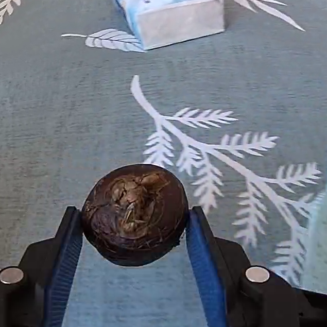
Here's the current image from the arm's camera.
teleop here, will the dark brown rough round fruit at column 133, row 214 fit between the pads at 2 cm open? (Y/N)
N
